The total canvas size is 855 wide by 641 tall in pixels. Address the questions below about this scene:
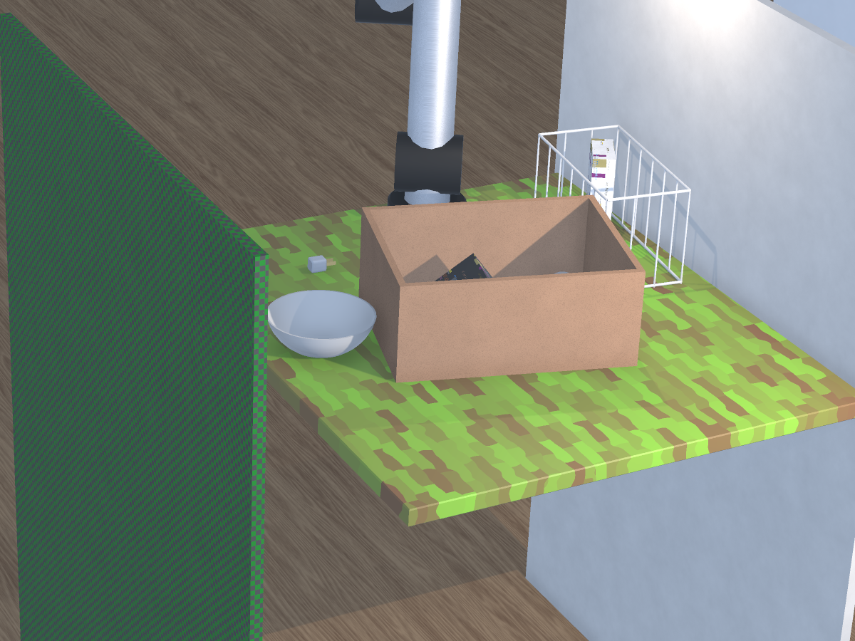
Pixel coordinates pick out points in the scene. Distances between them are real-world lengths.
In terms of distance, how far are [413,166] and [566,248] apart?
0.352 metres

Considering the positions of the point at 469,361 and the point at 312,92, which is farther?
the point at 312,92

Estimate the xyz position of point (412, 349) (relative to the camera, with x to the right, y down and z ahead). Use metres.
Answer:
(-0.024, 0.046, 4.026)

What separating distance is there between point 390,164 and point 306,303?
9.681ft

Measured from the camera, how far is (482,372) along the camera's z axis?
13.367ft

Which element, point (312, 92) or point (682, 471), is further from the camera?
point (312, 92)

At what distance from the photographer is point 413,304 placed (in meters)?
3.990

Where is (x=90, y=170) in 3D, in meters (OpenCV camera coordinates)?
(-0.515, -0.229, 3.890)

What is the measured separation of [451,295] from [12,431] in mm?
1971

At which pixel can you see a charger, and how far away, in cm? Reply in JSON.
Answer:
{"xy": [319, 263], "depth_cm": 438.2}

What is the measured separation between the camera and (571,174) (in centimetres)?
441.0

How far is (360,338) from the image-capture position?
4080mm

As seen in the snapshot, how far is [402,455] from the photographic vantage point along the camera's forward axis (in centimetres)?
384.2

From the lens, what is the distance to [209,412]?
142.81 inches

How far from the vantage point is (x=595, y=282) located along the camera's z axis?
4.045 meters

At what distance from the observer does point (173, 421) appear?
376.5cm

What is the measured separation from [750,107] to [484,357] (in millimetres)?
622

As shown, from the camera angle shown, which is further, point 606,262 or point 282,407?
point 282,407
